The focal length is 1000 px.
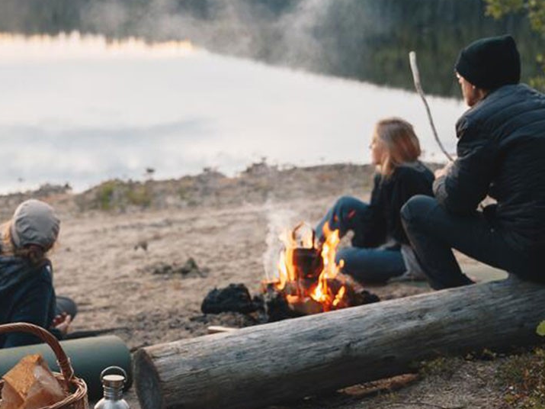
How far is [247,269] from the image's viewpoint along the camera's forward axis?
9329mm

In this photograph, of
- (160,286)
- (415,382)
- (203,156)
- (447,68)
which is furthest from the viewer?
(447,68)

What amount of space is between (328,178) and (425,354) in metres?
11.3

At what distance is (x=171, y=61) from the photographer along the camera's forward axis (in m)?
47.8

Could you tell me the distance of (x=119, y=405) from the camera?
4.65 metres

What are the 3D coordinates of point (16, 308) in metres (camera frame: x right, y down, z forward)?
(-1.53, 0.62, 5.88)

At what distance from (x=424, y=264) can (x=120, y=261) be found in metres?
4.15

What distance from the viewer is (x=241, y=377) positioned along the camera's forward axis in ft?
16.9

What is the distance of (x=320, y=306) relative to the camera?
6.87m

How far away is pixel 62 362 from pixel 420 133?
2061 centimetres

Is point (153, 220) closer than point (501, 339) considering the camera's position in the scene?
No

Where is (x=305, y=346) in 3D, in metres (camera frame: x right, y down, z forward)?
(0.17, 0.75, 5.33)

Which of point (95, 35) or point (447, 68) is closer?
point (447, 68)

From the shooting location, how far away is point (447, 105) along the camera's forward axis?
94.4 ft

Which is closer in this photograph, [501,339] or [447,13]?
[501,339]

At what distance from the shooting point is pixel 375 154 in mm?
8141

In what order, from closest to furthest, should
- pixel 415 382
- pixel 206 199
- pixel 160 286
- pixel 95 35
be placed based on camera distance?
1. pixel 415 382
2. pixel 160 286
3. pixel 206 199
4. pixel 95 35

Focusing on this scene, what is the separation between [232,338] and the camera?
527 cm

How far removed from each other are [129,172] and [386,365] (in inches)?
567

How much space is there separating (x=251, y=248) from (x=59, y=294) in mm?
2311

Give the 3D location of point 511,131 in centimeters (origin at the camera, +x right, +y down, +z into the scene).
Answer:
(137, -42, 588)

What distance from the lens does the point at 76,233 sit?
12.2 m

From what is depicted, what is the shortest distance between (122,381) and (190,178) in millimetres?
12887
